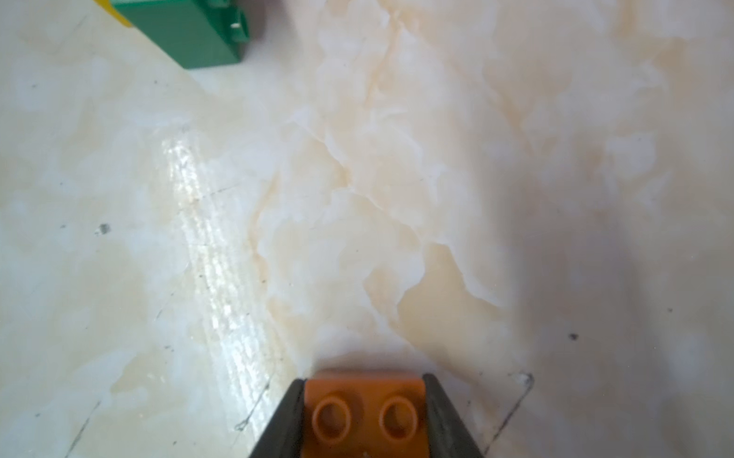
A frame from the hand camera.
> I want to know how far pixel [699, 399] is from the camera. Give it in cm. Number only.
10.5
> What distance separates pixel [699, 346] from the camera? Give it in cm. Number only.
10.5
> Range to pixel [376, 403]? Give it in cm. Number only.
8.2
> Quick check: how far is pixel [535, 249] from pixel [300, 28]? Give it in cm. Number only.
10.5
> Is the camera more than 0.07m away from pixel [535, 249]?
yes
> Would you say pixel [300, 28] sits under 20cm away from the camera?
yes
